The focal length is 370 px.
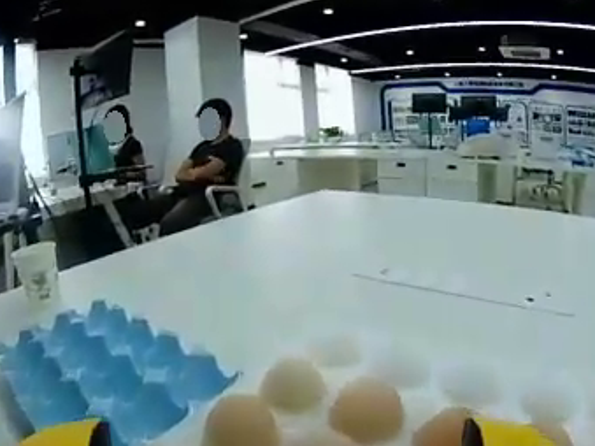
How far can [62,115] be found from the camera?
4110 mm

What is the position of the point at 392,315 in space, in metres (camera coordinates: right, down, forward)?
(0.104, 0.099, 0.388)

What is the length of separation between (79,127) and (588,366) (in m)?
2.066

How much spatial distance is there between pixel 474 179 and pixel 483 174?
206 mm

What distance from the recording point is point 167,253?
66.8 centimetres

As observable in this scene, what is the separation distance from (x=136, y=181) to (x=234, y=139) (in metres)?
0.745

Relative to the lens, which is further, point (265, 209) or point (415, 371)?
point (265, 209)

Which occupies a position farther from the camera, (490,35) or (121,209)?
(490,35)

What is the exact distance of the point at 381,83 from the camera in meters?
7.063

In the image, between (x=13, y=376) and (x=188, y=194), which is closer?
(x=13, y=376)

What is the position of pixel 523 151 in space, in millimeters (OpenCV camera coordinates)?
(1877, -624, 2643)

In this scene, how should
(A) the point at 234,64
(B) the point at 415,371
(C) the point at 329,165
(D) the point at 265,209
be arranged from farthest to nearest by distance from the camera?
(A) the point at 234,64
(C) the point at 329,165
(D) the point at 265,209
(B) the point at 415,371

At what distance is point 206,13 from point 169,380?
5144 millimetres

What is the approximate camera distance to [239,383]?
231 millimetres

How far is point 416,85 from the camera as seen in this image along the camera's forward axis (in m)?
6.860

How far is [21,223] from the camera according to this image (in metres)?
0.582

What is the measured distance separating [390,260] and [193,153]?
2.247 m

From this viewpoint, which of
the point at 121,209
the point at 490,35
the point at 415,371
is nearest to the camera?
the point at 415,371

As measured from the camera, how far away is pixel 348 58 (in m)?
6.633

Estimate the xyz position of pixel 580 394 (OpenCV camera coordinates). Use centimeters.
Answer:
(19.1, 10.8, 17.5)

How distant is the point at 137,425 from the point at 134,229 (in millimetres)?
2404

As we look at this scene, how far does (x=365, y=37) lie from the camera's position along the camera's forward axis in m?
6.010

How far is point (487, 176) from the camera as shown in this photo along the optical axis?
270.0 cm
